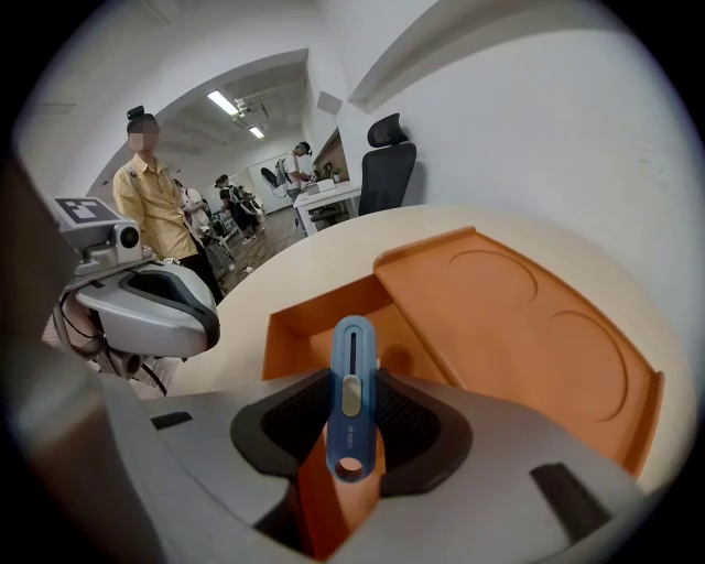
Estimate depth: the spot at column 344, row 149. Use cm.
145.1 cm.
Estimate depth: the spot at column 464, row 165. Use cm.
54.9 cm.
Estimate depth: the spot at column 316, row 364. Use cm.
17.2 cm.
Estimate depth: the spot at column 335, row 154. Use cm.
258.3 cm.
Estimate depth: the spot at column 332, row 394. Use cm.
9.6 cm.
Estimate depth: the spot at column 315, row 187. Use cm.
144.5 cm.
